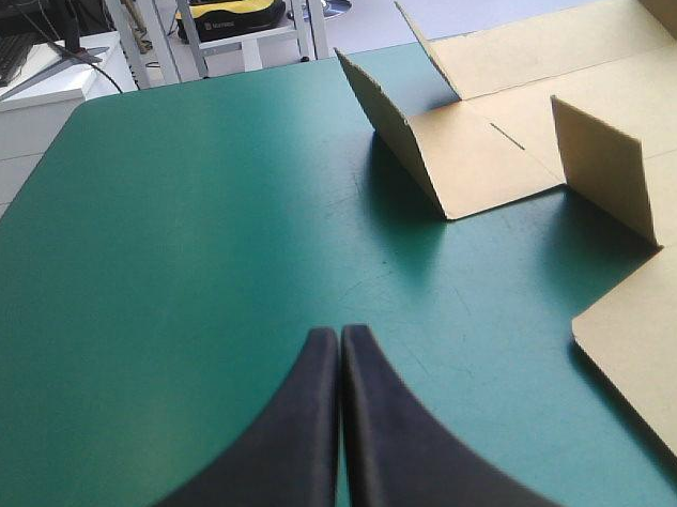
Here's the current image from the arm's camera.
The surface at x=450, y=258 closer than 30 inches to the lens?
yep
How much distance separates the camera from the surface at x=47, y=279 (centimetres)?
43.3 centimetres
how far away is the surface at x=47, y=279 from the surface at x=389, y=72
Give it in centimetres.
44.3 centimetres
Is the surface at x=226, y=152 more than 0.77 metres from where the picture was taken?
nope
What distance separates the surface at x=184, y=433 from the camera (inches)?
12.3 inches
